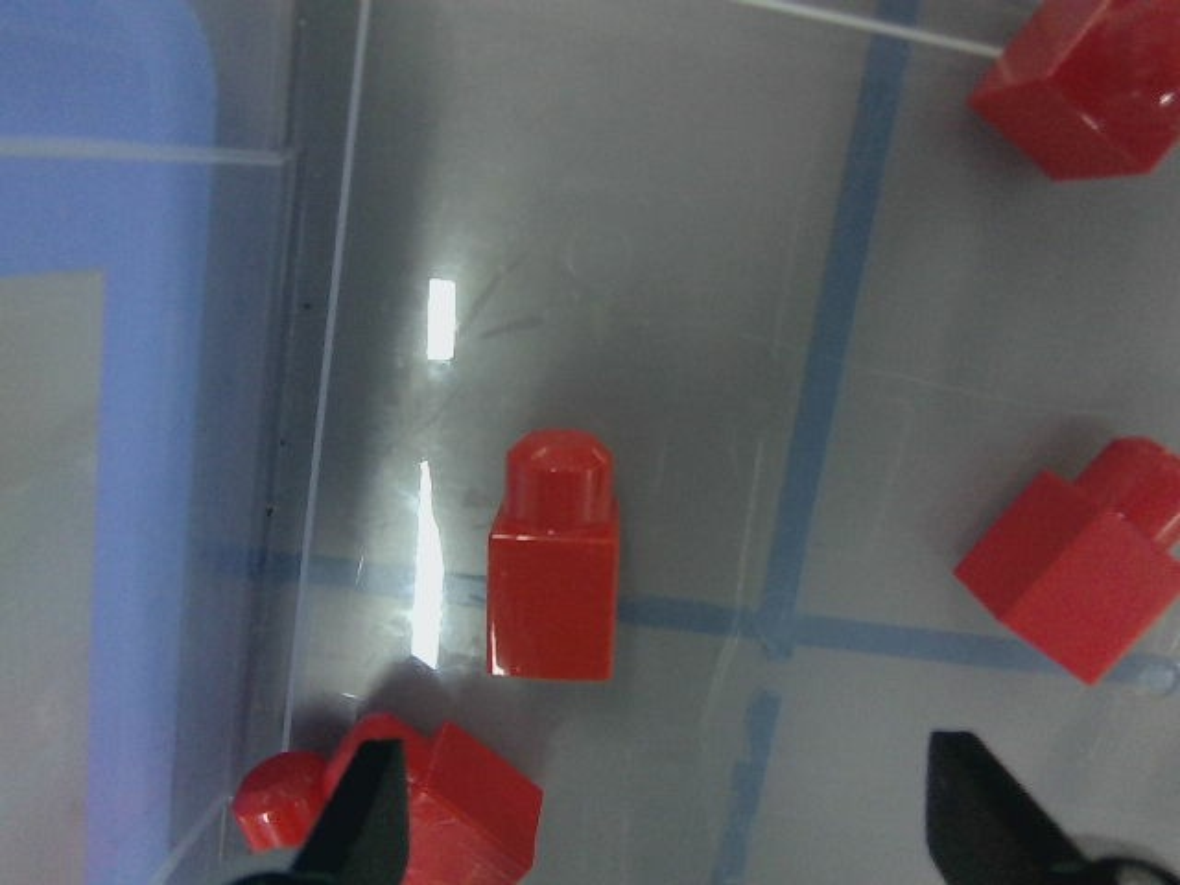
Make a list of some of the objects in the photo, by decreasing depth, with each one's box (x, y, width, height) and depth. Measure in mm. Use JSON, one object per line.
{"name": "red block", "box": [230, 752, 96, 100], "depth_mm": 230}
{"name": "red block", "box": [332, 714, 210, 171], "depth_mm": 225}
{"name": "red block", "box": [955, 439, 225, 245], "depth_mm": 203}
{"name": "red block", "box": [487, 430, 133, 250], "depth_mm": 201}
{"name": "red block", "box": [970, 0, 210, 179], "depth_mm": 169}

